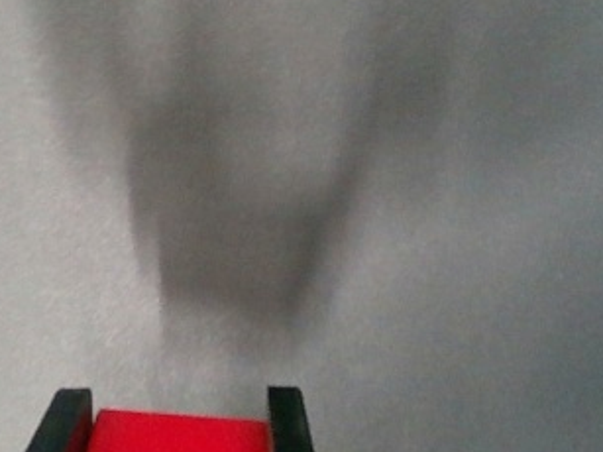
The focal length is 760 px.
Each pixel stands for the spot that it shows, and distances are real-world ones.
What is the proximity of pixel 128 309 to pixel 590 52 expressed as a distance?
0.401 feet

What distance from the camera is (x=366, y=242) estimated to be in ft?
0.610

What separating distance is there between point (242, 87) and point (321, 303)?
2.30 inches

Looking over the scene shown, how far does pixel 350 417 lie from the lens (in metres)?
0.207

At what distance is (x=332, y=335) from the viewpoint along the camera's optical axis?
0.644ft

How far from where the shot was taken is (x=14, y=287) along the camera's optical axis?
18.4 cm

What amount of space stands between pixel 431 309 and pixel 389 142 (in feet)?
0.150

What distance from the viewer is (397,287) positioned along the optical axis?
0.629ft

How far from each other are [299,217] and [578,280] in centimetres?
7.0

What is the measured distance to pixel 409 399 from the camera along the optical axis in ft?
0.676

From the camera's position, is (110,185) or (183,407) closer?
(110,185)

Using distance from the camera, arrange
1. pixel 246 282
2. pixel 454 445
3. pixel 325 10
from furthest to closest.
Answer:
pixel 454 445 → pixel 246 282 → pixel 325 10

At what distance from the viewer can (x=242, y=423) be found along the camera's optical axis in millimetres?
147

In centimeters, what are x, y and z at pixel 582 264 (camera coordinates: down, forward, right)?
(0.9, 19.2, 6.7)

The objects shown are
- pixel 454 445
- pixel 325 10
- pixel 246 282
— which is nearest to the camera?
pixel 325 10

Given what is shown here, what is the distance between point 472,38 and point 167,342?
0.104m

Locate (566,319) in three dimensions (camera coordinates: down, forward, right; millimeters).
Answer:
(23, 199, 65)

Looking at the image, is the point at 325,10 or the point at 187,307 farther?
the point at 187,307

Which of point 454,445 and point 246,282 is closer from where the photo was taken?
point 246,282

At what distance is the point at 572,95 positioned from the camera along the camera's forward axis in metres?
0.174

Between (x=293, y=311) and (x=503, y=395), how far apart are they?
6.0cm

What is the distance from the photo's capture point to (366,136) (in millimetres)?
174

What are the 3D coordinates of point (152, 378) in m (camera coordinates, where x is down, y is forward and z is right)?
(0.040, 0.198, -0.039)
